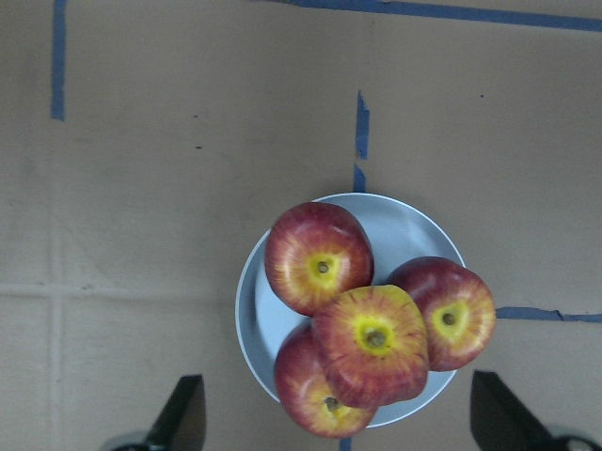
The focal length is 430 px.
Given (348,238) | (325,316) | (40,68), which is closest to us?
(325,316)

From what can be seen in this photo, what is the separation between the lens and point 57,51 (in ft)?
1.080

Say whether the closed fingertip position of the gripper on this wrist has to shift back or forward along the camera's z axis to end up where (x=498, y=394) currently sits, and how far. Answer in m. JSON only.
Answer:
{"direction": "back", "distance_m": 0.032}

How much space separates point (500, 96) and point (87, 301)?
36.4cm

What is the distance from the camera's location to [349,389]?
0.751 feet

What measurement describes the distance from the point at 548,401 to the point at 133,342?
34.5 centimetres

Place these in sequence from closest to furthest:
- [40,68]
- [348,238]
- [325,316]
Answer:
[325,316] → [348,238] → [40,68]

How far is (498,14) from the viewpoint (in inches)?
13.43

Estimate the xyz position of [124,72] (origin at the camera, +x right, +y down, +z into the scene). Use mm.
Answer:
(-139, -115, 332)

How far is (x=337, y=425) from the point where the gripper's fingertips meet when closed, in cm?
14.4

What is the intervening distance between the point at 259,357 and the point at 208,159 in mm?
159

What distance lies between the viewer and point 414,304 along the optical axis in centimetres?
24.0

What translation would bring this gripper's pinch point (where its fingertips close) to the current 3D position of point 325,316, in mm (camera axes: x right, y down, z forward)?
(0, -8, 80)

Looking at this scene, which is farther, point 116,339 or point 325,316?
point 116,339

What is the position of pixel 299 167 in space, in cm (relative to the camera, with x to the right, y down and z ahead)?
(-0.6, -4.3, 34.1)

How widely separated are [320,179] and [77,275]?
0.204 meters

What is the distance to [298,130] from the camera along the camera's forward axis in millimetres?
340

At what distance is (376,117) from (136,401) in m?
0.296

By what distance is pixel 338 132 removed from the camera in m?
0.341

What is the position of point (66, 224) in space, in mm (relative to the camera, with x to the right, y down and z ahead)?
(-186, 1, 337)

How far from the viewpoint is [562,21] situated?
0.343m

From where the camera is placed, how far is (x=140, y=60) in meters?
0.332

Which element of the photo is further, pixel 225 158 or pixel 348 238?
pixel 225 158

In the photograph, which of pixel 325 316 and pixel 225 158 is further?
pixel 225 158

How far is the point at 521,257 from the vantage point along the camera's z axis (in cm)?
35.2

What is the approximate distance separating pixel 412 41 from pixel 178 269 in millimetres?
256

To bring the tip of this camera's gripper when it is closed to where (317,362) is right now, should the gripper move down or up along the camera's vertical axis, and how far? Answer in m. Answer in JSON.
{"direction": "down", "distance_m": 0.032}
